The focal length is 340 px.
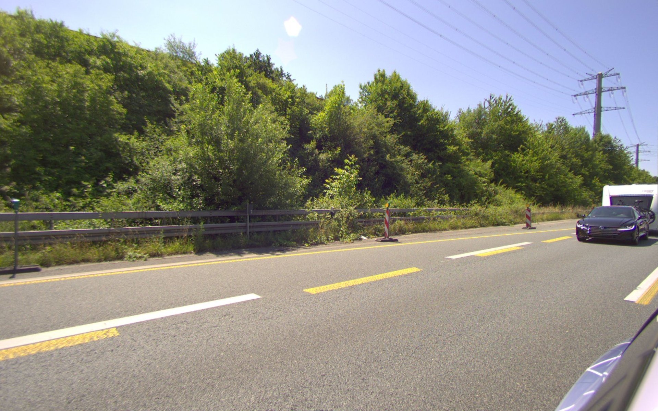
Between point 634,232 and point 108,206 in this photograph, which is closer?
point 108,206

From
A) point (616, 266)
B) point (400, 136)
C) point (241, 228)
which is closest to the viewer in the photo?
point (616, 266)

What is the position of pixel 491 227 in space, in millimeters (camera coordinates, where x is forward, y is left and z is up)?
(20576, -10124, -1501)

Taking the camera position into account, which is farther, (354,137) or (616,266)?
(354,137)

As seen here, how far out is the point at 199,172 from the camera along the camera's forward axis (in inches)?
465

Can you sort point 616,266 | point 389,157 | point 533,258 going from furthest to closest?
point 389,157, point 533,258, point 616,266

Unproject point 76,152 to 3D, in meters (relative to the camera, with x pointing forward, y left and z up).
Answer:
(11.49, 8.39, 1.61)

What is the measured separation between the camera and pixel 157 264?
8.05 meters

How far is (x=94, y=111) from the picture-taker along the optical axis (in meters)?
12.2

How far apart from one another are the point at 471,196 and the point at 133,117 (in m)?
24.5

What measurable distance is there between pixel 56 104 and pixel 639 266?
56.4 ft

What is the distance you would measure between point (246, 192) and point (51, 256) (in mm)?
6820

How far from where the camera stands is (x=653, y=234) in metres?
16.3

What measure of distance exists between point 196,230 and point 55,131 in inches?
240

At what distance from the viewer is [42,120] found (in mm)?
11012

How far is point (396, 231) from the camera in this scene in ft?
52.3

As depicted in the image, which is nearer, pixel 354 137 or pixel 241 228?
pixel 241 228

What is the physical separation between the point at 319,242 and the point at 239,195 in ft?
10.7

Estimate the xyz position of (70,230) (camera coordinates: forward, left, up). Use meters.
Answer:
(8.47, 6.32, -0.69)

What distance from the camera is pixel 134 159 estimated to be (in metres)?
11.8

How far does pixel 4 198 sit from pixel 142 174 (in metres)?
3.91

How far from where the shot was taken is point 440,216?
19323mm

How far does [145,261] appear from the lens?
8.46 metres
